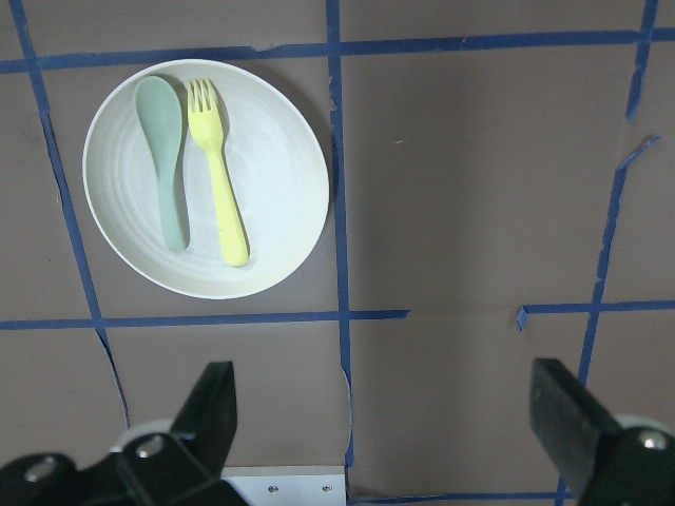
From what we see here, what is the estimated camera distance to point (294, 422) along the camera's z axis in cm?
52.6

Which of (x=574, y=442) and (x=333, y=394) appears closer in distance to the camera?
(x=574, y=442)

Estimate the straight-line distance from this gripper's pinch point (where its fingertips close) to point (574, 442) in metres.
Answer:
0.061

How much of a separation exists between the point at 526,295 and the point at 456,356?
9.2cm

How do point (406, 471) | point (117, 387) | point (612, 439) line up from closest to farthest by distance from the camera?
point (612, 439) → point (117, 387) → point (406, 471)

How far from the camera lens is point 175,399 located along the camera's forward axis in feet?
1.689

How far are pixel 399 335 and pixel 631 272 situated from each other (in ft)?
0.730

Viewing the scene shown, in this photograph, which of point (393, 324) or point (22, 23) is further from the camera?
point (393, 324)

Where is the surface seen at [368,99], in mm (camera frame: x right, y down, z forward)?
(18, -122, 397)

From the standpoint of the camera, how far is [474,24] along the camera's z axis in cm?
37.5

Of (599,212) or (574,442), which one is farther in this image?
(599,212)

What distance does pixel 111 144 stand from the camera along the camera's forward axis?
1.295 feet

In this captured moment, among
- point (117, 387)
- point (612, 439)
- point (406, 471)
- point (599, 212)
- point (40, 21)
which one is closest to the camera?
point (612, 439)

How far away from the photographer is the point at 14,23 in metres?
0.377

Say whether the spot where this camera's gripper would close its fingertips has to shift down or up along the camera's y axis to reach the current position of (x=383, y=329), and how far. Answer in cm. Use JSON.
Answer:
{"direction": "down", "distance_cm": 3.7}

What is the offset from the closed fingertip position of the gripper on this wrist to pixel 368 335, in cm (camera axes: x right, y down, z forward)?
(1.0, 4.4, 32.4)

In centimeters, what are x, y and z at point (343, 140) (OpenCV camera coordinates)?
(-0.2, -9.2, 41.0)

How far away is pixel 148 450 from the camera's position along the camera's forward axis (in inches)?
3.79

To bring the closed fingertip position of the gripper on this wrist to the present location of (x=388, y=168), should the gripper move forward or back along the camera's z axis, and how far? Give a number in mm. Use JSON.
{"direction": "forward", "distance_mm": 259}

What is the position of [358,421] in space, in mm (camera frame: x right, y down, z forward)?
(13, 181, 525)

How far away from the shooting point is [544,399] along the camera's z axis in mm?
133

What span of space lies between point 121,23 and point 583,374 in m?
0.524

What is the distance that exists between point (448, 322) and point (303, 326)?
0.462ft

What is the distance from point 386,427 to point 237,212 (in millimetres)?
281

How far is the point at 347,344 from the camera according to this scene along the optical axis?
48.7 cm

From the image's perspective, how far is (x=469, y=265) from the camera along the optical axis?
17.84 inches

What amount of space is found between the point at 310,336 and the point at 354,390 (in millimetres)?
78
